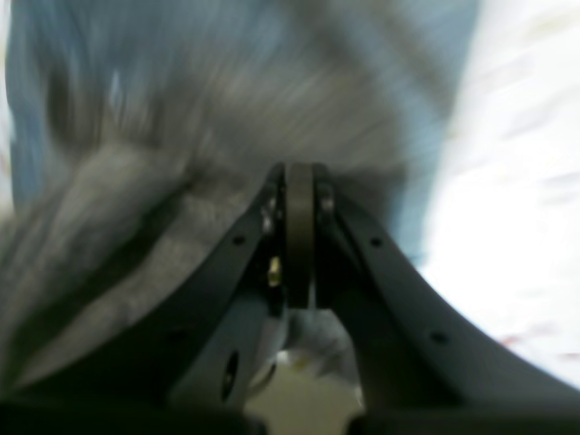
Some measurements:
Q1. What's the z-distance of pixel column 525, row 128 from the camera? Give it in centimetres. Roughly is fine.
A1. Its depth is about 14 cm.

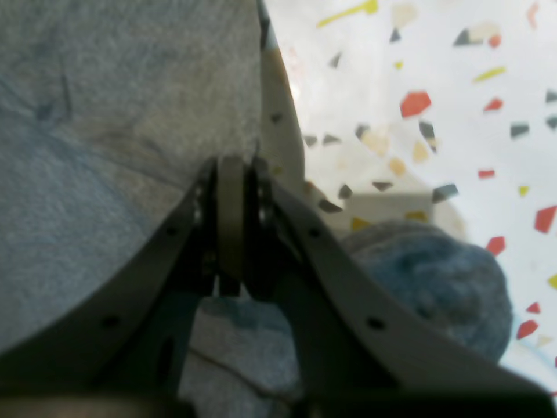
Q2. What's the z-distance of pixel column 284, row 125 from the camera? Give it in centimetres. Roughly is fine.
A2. Its depth is about 17 cm.

